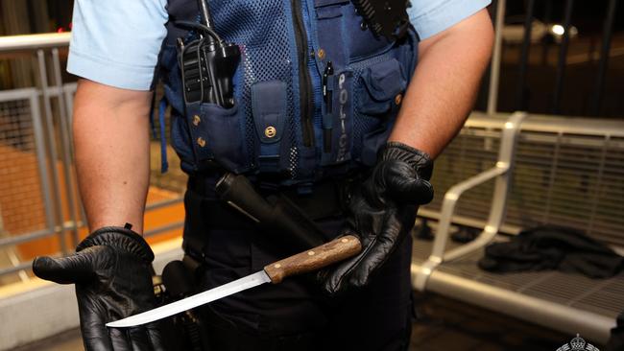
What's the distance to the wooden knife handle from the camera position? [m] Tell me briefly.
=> Looks like 0.970 m.
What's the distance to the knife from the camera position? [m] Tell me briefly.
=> Looks like 0.977 m.
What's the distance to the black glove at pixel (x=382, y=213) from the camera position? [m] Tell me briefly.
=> Looks like 1.003 m.
